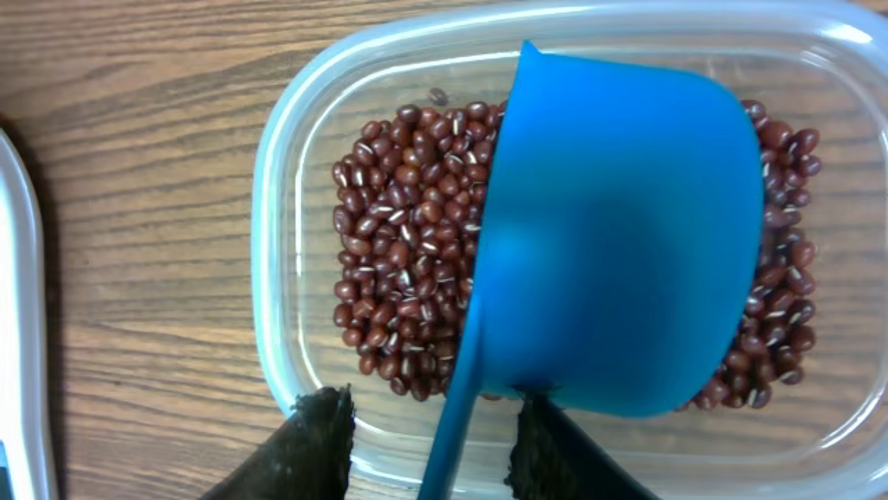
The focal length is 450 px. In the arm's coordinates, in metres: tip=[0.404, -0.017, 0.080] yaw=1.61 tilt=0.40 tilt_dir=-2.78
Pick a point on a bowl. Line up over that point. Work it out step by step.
Bowl: at (794, 53)
Where the gripper would land: (458, 359)
Error right in the image: about 0.114 m
Error up in the image: about 0.101 m
Image right, in the arm's axes = (cos(yaw), sin(yaw)) = (cos(1.61), sin(1.61)) = (-0.039, 0.999)
Image up, in the arm's axes = (-sin(yaw), cos(yaw)) = (-0.999, -0.039)
Move = error right * image right + error up * image up = 0.114 * (-0.039, 0.999) + 0.101 * (-0.999, -0.039) = (-0.105, 0.110) m
New position = tip + move = (0.404, -0.017) + (-0.105, 0.110) = (0.299, 0.093) m
Distance to move = sqrt((-0.105)^2 + 0.110^2) = 0.152 m
Already lined up (within 0.02 m)? 0.152 >= 0.02, so no
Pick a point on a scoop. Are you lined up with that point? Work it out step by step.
Scoop: at (618, 245)
Where the gripper would land: (458, 359)
Error right in the image: about 0.035 m
Error up in the image: about 0.036 m
Image right, in the arm's axes = (cos(yaw), sin(yaw)) = (cos(1.61), sin(1.61)) = (-0.039, 0.999)
Image up, in the arm's axes = (-sin(yaw), cos(yaw)) = (-0.999, -0.039)
Move = error right * image right + error up * image up = 0.035 * (-0.039, 0.999) + 0.036 * (-0.999, -0.039) = (-0.037, 0.034) m
New position = tip + move = (0.404, -0.017) + (-0.037, 0.034) = (0.367, 0.017) m
Distance to move = sqrt((-0.037)^2 + 0.034^2) = 0.050 m
Lined up (within 0.02 m)? 0.050 >= 0.02, so no
